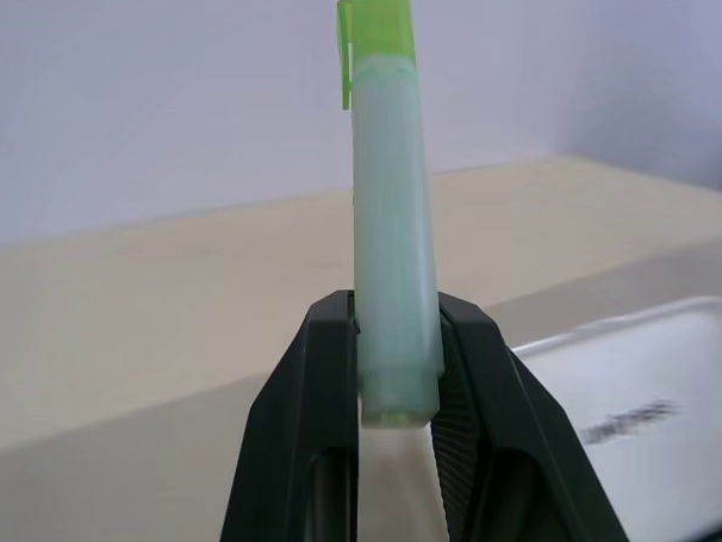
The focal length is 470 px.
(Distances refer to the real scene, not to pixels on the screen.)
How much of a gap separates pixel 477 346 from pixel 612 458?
0.140 m

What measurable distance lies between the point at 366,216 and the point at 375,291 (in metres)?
0.016

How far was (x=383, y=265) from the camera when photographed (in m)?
0.082

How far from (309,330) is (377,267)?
0.017 m

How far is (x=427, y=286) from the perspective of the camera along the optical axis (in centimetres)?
8.1

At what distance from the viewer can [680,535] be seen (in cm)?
16.8

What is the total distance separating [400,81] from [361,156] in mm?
19

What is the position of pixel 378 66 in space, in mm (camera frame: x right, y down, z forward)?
(4, -43, 98)

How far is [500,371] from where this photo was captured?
67 millimetres

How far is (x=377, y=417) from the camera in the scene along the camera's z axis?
0.073 m

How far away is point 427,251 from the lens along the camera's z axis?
85 mm

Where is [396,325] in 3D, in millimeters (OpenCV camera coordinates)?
(6, 9, 77)

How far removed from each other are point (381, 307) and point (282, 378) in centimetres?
2.1

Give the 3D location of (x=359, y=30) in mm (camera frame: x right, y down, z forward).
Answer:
(0, -53, 102)

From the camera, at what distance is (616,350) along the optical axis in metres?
0.193

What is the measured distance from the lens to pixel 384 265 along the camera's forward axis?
82mm

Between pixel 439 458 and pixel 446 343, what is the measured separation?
19 mm

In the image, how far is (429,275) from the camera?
8.3 centimetres
